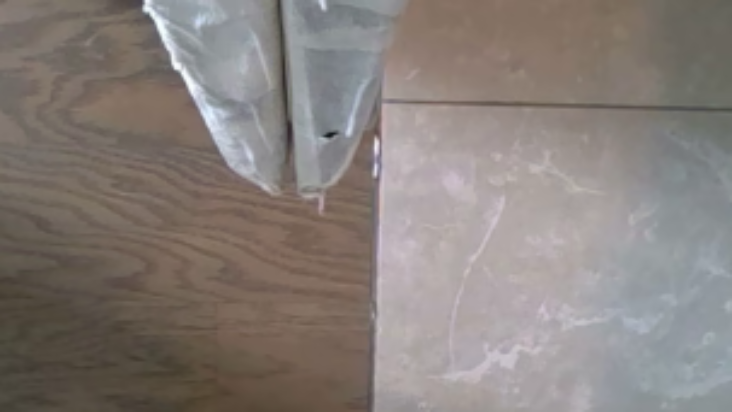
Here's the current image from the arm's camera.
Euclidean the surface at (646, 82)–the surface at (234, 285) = 37.8 cm
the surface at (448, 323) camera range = 65.3 cm
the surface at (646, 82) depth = 61.0 cm
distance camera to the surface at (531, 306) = 65.0 cm
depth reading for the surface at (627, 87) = 61.1 cm
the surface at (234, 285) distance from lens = 64.4 cm
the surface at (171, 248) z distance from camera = 63.8 cm
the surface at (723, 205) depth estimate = 63.2 cm
